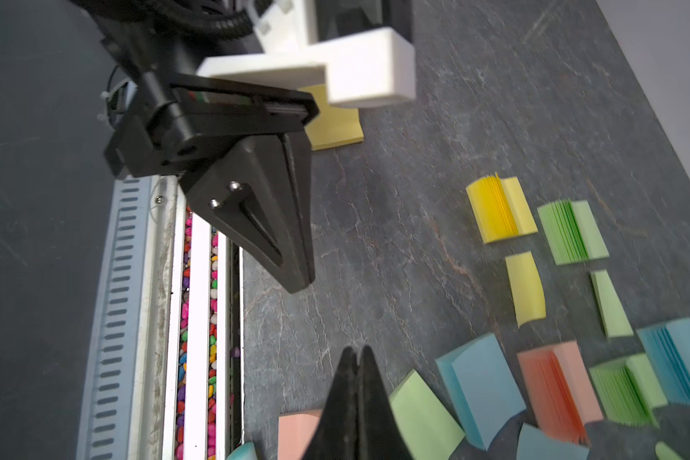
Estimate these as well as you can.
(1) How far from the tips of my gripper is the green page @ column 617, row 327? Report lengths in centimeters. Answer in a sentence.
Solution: From the end effector fingertips to the green page @ column 617, row 327 it is 43.6 centimeters.
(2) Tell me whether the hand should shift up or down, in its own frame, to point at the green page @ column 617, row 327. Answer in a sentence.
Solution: In the gripper's own frame, the vertical direction toward the green page @ column 617, row 327 is down.
